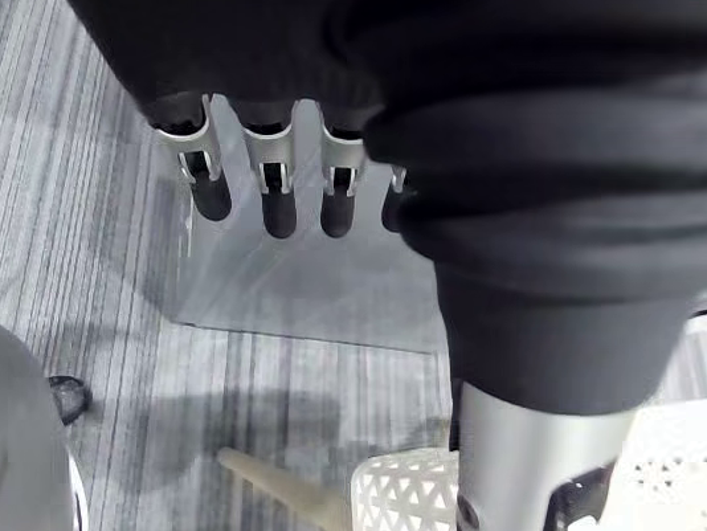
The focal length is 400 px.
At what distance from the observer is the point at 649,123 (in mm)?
43

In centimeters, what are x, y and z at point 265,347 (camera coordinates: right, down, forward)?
(-13.2, 12.4, 59.4)

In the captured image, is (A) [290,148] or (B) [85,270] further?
(B) [85,270]

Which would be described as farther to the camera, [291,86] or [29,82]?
[29,82]

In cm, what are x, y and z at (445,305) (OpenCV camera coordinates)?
(1.5, 0.7, 6.5)

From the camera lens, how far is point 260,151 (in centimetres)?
15.1

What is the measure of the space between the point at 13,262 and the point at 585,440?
2.047 ft

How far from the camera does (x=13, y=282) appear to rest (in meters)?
0.486

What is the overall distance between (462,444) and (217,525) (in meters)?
0.559

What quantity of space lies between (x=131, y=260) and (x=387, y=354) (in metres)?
0.417

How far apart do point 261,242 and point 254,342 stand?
0.981ft

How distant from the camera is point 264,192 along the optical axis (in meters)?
0.172

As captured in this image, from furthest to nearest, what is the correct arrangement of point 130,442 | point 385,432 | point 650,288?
1. point 385,432
2. point 130,442
3. point 650,288

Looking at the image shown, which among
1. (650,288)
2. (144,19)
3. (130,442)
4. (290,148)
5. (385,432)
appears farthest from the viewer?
(385,432)

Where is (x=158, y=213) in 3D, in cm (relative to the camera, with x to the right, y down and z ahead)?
(-27.9, -7.3, 57.8)

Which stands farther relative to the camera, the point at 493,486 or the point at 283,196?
the point at 283,196

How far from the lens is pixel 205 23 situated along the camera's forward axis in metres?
0.070

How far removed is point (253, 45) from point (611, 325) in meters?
0.073

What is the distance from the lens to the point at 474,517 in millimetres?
78

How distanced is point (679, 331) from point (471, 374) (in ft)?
0.097

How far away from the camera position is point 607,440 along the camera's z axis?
6.0 centimetres

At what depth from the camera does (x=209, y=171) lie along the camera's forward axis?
154mm

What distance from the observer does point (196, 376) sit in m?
0.543
